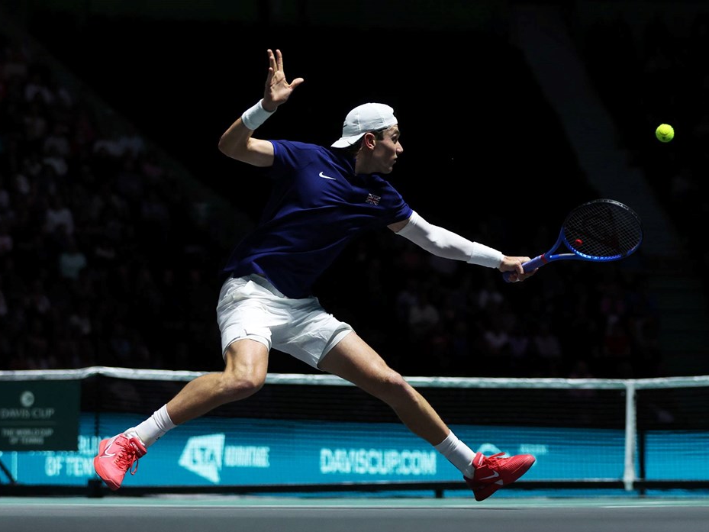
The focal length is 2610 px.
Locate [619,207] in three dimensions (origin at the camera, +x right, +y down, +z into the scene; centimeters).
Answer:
(126, -28, 1242)

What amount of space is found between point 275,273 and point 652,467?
7586mm

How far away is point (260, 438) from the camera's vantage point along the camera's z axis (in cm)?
1780

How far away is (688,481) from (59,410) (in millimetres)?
4202

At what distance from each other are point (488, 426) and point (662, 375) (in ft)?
28.1

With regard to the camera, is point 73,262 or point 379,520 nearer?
point 379,520

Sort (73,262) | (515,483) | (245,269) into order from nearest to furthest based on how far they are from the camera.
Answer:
1. (245,269)
2. (515,483)
3. (73,262)

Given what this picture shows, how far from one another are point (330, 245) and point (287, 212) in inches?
10.3

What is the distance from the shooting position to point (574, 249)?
12457 mm

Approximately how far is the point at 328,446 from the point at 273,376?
0.65m

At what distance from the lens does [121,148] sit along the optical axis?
30.7 meters

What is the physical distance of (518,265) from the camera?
1168cm

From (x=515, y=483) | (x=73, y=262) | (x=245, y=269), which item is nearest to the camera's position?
(x=245, y=269)

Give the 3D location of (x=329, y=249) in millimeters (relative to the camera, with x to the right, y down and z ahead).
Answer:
(-106, -68, 11040)

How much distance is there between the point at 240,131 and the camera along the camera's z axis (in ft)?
34.0

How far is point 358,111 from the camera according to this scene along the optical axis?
1123 cm

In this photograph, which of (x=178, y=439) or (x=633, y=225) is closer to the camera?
(x=633, y=225)

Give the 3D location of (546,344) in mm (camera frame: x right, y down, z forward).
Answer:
(1938, 792, 26320)

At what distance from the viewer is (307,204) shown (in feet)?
35.9

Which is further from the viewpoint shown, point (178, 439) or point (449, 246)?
point (178, 439)

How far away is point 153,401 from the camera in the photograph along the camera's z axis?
1790cm

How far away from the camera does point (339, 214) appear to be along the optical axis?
1110 centimetres

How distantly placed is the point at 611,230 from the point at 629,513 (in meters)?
1.55
